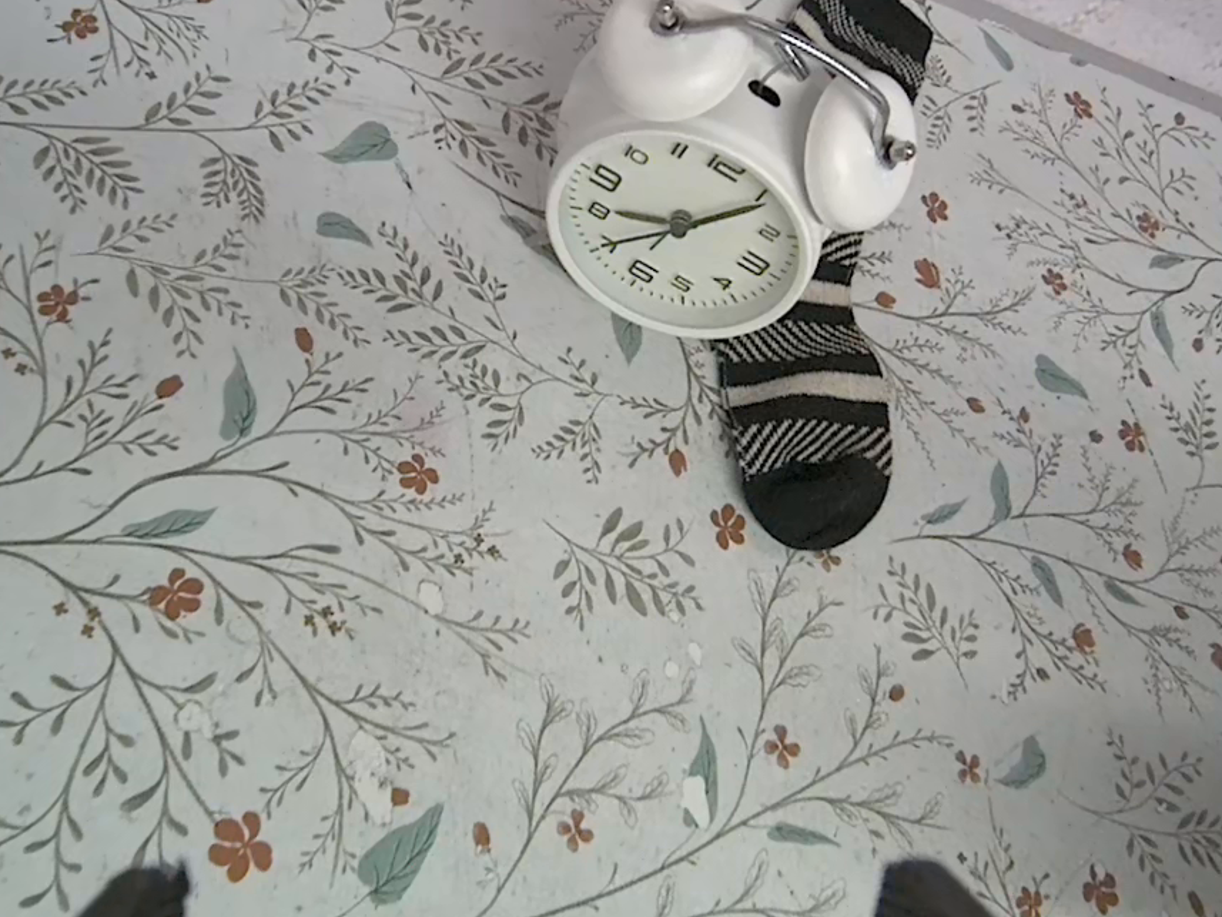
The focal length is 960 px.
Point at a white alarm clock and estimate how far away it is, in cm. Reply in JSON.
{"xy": [730, 140], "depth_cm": 30.9}
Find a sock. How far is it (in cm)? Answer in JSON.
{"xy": [797, 371], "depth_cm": 40.8}
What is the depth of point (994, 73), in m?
0.531
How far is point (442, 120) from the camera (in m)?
0.408
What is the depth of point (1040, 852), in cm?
37.1
